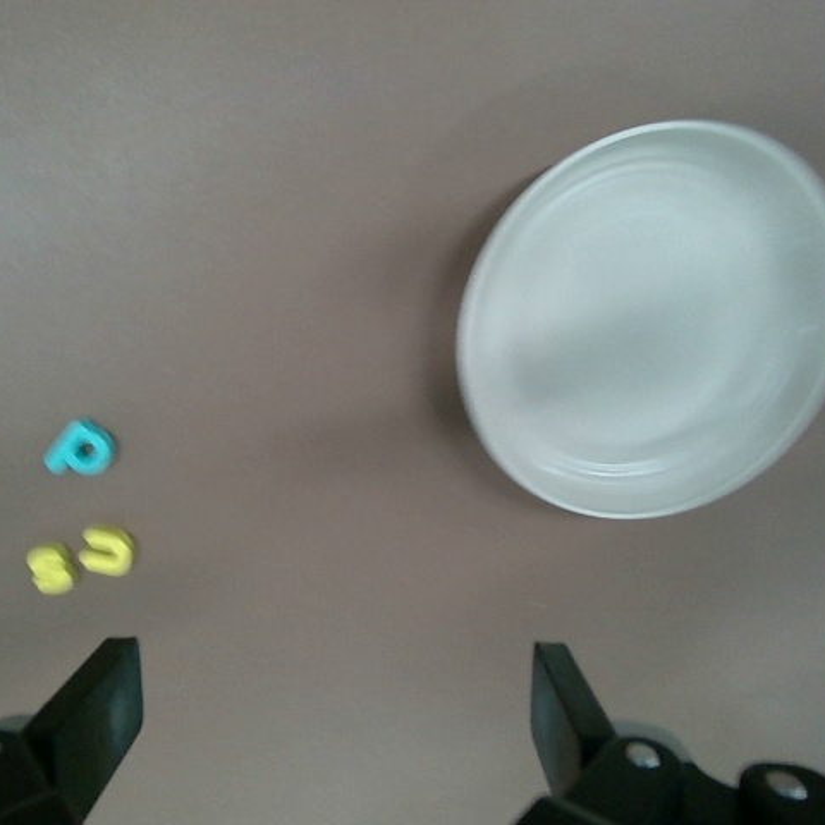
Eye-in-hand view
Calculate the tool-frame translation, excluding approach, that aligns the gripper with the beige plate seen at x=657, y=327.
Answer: right: 15.3 centimeters, up: 8.4 centimeters
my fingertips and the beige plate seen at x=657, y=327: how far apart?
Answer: roughly 25.8 centimeters
